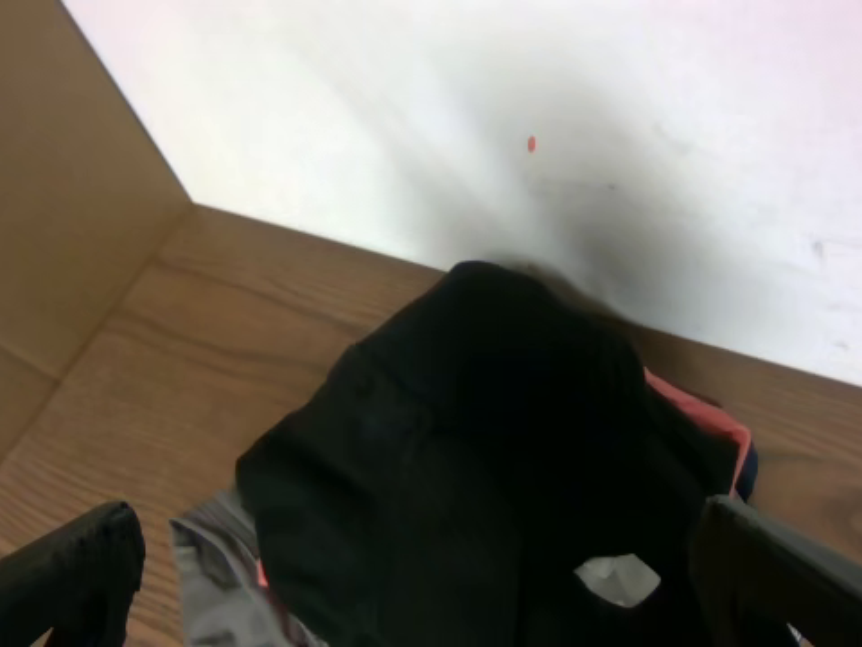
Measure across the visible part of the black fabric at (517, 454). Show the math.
Actual size: about 26.2 cm
Opposite edges: (246, 454), (735, 454)
Apparent size = 735 - 246 = 489 px
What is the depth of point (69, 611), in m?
0.08
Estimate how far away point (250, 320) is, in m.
0.53
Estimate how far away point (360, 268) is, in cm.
54.2
